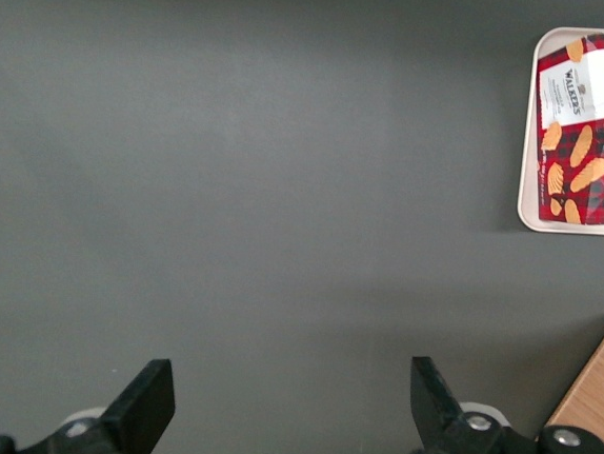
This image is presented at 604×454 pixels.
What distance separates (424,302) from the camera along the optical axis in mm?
575

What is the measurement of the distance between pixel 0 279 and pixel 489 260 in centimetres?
70.6

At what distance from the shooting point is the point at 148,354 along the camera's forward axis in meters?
0.612

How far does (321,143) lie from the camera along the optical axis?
557mm

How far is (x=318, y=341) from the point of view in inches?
23.32

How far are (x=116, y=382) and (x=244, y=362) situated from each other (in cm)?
19.9

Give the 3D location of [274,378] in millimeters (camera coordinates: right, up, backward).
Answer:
(-41, -225, -604)

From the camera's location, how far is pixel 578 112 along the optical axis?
1.517 feet

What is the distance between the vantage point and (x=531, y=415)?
0.584m

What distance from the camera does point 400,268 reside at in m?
0.571

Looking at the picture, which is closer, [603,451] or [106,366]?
[603,451]

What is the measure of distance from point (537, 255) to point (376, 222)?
23.1 cm

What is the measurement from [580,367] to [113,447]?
67.1 centimetres

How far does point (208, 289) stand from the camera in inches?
23.34

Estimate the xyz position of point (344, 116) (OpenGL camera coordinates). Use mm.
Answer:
(58, 149, -550)

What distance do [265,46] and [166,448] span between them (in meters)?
0.607

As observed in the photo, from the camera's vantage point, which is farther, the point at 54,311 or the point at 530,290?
the point at 54,311

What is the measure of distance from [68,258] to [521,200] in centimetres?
64.6

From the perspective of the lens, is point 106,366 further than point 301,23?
Yes

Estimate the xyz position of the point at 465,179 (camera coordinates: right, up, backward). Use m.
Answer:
(0.225, 0.065, -0.550)

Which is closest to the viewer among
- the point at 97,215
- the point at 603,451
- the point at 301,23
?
the point at 603,451

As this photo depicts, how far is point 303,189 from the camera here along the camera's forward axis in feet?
1.857

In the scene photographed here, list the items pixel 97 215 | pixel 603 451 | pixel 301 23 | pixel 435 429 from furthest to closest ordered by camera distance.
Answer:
pixel 97 215, pixel 301 23, pixel 435 429, pixel 603 451
